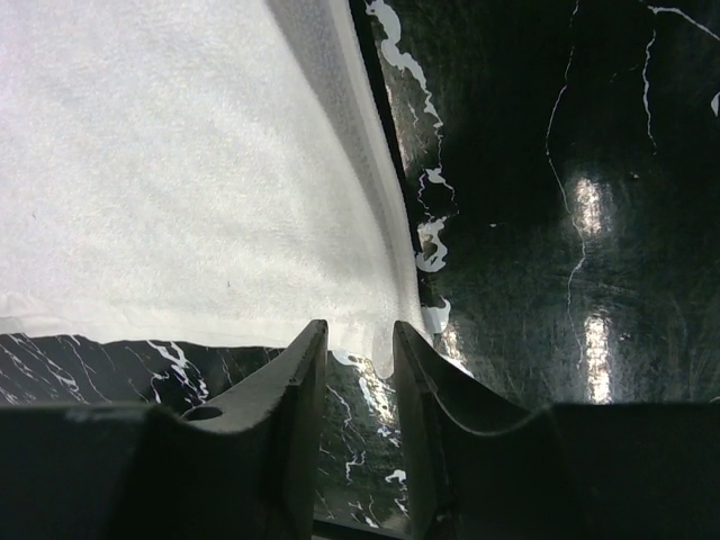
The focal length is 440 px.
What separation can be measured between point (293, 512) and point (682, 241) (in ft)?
0.400

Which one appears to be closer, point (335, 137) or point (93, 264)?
point (335, 137)

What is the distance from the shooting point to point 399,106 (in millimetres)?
127

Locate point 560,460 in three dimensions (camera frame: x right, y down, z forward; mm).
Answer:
(14, 14, 32)

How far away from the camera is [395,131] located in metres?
0.132

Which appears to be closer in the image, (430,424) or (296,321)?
(430,424)

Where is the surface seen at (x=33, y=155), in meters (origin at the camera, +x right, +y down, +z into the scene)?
(-0.144, -0.052, 0.190)

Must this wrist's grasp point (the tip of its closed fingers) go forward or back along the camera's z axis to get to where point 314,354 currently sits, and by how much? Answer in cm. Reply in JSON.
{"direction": "back", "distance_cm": 3.7}

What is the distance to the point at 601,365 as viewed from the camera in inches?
6.18

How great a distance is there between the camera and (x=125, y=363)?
0.297 m

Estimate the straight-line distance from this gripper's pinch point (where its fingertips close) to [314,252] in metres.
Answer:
0.038

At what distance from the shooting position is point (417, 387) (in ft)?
0.294

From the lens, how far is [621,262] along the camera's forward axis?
132mm

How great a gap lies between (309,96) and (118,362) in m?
0.254

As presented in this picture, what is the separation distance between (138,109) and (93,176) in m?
0.047

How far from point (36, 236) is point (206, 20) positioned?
16.5 centimetres

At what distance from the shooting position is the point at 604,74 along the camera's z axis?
0.105 metres

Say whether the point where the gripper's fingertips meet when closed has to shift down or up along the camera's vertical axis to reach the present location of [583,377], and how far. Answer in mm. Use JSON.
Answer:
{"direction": "down", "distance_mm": 19}

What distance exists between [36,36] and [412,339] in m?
0.165

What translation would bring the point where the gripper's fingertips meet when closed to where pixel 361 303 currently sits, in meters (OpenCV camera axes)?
(0.001, -0.008, 0.027)

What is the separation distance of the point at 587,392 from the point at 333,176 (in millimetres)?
124

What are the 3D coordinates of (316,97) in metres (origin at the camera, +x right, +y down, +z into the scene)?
(-0.014, -0.053, 0.131)

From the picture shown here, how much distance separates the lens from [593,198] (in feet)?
0.404

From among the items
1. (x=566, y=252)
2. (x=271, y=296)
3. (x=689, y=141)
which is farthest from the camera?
(x=271, y=296)

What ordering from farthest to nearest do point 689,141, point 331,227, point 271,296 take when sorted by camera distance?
point 271,296
point 331,227
point 689,141

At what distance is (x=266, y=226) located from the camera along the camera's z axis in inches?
6.60

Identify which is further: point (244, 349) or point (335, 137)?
point (244, 349)
